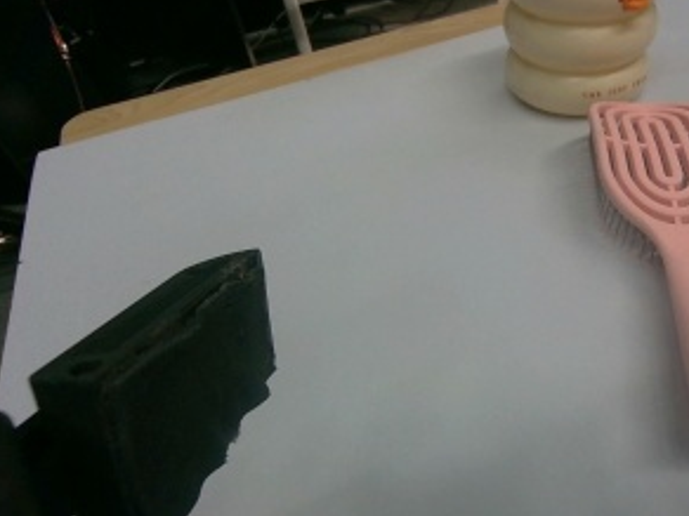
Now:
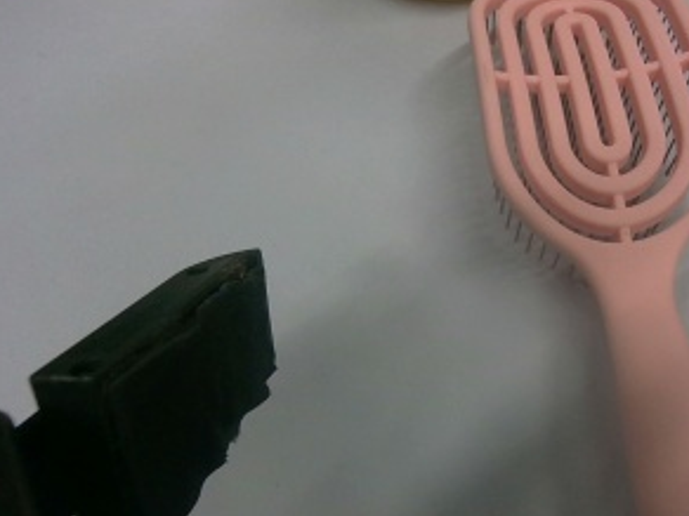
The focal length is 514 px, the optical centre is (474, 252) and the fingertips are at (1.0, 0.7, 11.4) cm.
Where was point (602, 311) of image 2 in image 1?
[663, 257]
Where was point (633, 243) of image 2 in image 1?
[682, 225]
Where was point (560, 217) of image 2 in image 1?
[641, 207]
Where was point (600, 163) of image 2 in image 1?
[664, 185]
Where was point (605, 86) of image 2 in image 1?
[667, 150]
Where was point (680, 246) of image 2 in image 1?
out of view
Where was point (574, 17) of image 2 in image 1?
[650, 119]
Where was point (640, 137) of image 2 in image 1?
[688, 174]
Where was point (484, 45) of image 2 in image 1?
[598, 123]
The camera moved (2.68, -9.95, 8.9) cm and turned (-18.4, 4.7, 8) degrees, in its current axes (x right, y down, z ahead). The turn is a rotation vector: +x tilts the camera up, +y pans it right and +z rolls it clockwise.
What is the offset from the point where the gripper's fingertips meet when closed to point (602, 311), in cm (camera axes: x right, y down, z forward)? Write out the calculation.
In image 1: (663, 257)
Lens distortion: small
Corrected for the turn = (663, 257) rotated by (18.4, -4.7, -8) degrees = (613, 64)
Disparity in y = 64 - 311 = -247 px
Pixels from centre = 64 - 252 = -188 px
Depth = (focal length × move down - pixels from centre × move ahead) / disparity = (514 × (-9.95) - (-188) × 8.9) / (-247) = (-5114.3 - (-1673.2)) / (-247) = -3441.1 / (-247) = 13.9 cm
Right of the camera = (x - centre x) × depth / focal length = (602 - 474) × 13.9 / 514 = 3.5 cm
Down from the camera = (y - centre y) × depth / focal length = (311 - 252) × 13.9 / 514 = 1.6 cm
From the fingertips = (right, down, depth) - fingertips = (3.5, 1.6, 13.9) - (1.0, 0.7, 11.4) = (2.5, 0.9, 2.5) cm
Would the fingertips close on that exact spot? no
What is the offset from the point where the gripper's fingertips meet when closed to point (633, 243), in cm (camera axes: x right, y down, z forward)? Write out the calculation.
In image 1: (682, 225)
Lens distortion: small
Corrected for the turn = (682, 225) rotated by (18.4, -4.7, -8) degrees = (631, 26)
Disparity in y = 26 - 243 = -217 px
Pixels from centre = 26 - 252 = -226 px
Depth = (focal length × move down - pixels from centre × move ahead) / disparity = (514 × (-9.95) - (-226) × 8.9) / (-217) = (-5114.3 - (-2011.4)) / (-217) = -3102.9 / (-217) = 14.3 cm
Right of the camera = (x - centre x) × depth / focal length = (633 - 474) × 14.3 / 514 = 4.4 cm
Down from the camera = (y - centre y) × depth / focal length = (243 - 252) × 14.3 / 514 = -0.3 cm
From the fingertips = (right, down, depth) - fingertips = (4.4, -0.3, 14.3) - (1.0, 0.7, 11.4) = (3.4, -1.0, 2.9) cm
Would the fingertips close on that exact spot? no
